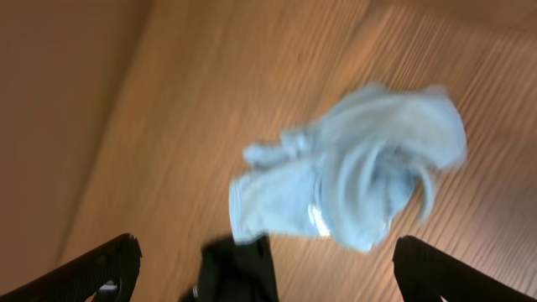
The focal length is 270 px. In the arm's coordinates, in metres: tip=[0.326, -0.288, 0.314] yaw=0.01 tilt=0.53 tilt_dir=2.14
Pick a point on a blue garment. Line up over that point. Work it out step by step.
Blue garment: at (327, 184)
Where the gripper would land: (330, 180)
Offset right in the picture: about -0.003 m
Offset up in the picture: about -0.006 m
Picture right, in the arm's axes = (cos(yaw), sin(yaw)) = (cos(0.01), sin(0.01)) = (1.000, 0.010)
Picture up, in the arm's axes = (-sin(yaw), cos(yaw)) = (-0.010, 1.000)
Move = offset right * picture right + offset up * picture up = -0.003 * (1.000, 0.010) + (-0.006) * (-0.010, 1.000) = (-0.003, -0.006) m
Goal = tip + move = (0.326, -0.288) + (-0.003, -0.006) = (0.323, -0.294) m
Length of the move = sqrt((-0.003)^2 + (-0.006)^2) = 0.007 m
Lined up to begin with (within 0.02 m)? 0.007 < 0.02, so yes
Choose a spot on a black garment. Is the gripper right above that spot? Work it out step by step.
Black garment: at (237, 278)
Where the gripper would land: (330, 180)
Offset right in the picture: about -0.142 m
Offset up in the picture: about -0.158 m
Picture right, in the arm's axes = (cos(yaw), sin(yaw)) = (cos(0.01), sin(0.01)) = (1.000, 0.010)
Picture up, in the arm's axes = (-sin(yaw), cos(yaw)) = (-0.010, 1.000)
Move = offset right * picture right + offset up * picture up = -0.142 * (1.000, 0.010) + (-0.158) * (-0.010, 1.000) = (-0.140, -0.159) m
Goal = tip + move = (0.326, -0.288) + (-0.140, -0.159) = (0.186, -0.447) m
Length of the move = sqrt((-0.140)^2 + (-0.159)^2) = 0.212 m
Lined up (within 0.02 m)? 0.212 >= 0.02, so no
